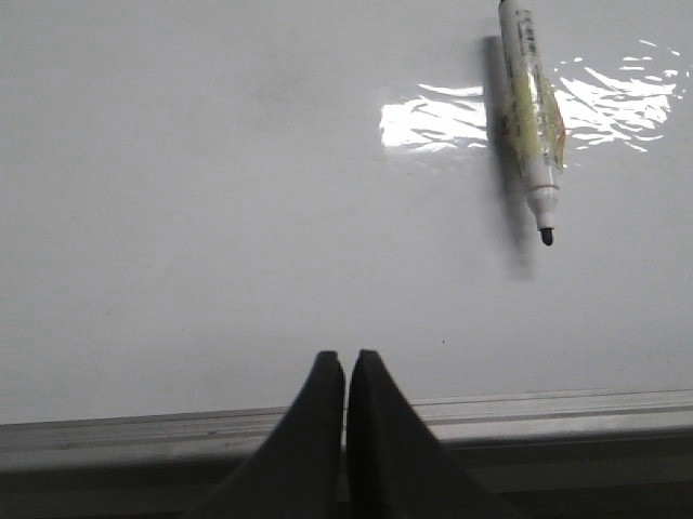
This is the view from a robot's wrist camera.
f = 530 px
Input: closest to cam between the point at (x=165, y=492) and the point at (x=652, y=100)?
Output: The point at (x=165, y=492) is the nearer one.
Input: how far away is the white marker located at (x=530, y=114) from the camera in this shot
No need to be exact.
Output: Around 24 cm.
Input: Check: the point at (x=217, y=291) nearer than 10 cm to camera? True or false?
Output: False
